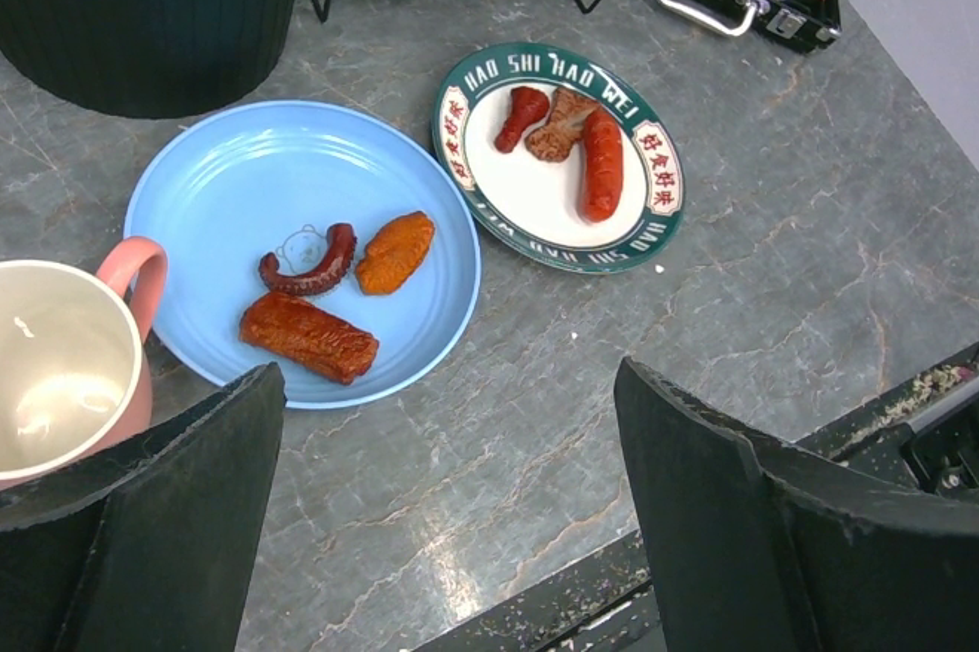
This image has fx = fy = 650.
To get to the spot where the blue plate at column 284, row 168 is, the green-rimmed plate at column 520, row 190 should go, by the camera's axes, 0.153 m to the left, 0.005 m up and 0.055 m back.
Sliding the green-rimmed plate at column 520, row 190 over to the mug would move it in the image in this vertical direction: down.
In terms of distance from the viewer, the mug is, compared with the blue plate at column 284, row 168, closer.
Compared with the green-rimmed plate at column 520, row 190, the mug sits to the left in the photo.
